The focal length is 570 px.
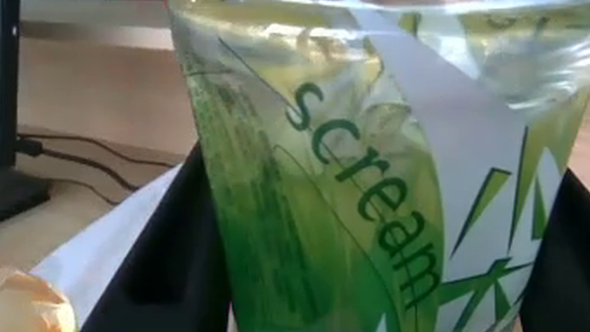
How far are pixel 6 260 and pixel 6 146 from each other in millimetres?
121

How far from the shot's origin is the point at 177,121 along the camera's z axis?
0.656 meters

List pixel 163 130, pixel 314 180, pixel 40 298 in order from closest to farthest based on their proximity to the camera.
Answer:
pixel 314 180 < pixel 40 298 < pixel 163 130

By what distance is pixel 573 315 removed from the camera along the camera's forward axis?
0.265 feet

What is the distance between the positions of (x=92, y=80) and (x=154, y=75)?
0.099 metres

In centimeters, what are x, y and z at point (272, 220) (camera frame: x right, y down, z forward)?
(-0.3, 0.8, 8.2)

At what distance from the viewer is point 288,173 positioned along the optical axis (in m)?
0.078

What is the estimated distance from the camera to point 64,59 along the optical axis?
2.273 feet

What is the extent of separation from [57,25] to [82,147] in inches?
7.76

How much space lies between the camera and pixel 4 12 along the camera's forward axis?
1.304ft

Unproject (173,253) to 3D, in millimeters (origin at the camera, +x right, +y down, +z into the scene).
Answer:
(-20, 14, 94)

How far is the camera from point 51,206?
0.571m

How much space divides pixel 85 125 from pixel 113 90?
77 mm

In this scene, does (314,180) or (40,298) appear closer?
(314,180)

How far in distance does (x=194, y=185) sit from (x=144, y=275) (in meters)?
0.022

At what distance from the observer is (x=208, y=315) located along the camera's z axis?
3.36 inches

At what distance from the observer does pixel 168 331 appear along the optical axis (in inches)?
3.10

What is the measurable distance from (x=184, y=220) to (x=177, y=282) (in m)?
0.013

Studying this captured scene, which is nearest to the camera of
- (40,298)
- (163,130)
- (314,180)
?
(314,180)

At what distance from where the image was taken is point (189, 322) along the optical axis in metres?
0.080

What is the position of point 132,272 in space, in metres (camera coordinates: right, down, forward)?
(-0.024, 0.016, 0.088)
